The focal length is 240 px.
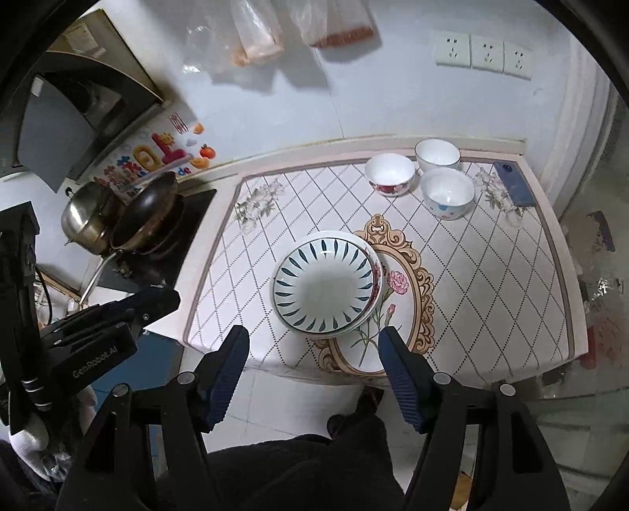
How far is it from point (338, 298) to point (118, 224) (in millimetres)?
776

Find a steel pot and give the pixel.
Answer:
(89, 219)

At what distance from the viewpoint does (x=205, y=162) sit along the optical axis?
722 millimetres

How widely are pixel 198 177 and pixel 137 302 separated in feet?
2.59

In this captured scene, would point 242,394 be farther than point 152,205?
Yes

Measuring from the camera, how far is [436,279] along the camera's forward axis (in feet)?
1.29

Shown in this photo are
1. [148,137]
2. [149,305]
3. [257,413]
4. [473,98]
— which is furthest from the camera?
[257,413]

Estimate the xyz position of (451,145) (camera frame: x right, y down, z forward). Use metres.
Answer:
(0.331, -0.293, 0.457)

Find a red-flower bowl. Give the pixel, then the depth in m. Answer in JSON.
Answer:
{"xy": [390, 173], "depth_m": 0.507}

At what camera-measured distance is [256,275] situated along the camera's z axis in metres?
0.52

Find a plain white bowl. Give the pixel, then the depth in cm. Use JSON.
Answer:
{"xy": [436, 153], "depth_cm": 47.1}

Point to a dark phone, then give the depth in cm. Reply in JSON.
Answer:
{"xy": [513, 182], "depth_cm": 41.6}

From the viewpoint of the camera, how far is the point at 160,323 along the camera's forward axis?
1.764 feet

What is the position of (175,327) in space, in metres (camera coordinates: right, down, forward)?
(-0.344, 0.148, 0.516)

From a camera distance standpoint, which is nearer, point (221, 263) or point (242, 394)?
point (221, 263)

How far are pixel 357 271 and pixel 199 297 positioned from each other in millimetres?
376

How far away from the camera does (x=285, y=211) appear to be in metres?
0.58

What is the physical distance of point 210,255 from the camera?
23.41 inches

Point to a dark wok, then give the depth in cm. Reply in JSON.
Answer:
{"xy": [145, 212], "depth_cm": 69.4}

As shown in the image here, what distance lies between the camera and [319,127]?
57.3 centimetres

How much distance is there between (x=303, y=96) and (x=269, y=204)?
30.1 cm

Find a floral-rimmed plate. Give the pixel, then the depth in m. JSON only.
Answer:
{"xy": [374, 272], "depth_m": 0.393}

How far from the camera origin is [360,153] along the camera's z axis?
608mm
